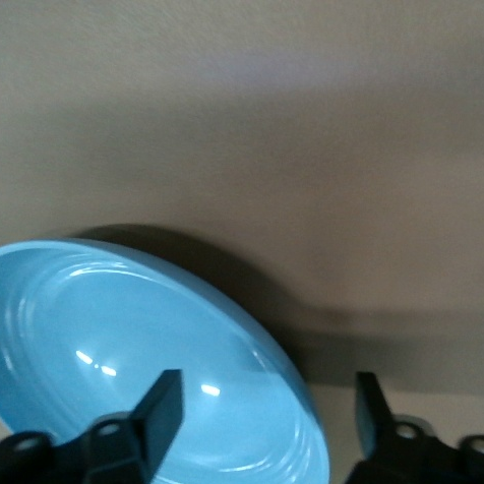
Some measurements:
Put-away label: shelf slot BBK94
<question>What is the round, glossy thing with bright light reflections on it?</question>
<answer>It looks like a shallow bowl or plate.</answer>
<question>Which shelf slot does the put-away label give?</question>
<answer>The label gives shelf slot BBK94.</answer>
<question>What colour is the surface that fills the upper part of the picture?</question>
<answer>It is a plain greyish beige.</answer>
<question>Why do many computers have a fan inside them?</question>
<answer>The fan moves air through the computer to keep its parts from overheating.</answer>
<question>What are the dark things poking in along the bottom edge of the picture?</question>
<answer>The gripper's fingers</answer>
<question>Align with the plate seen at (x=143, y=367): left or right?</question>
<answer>Left, no doubt.</answer>
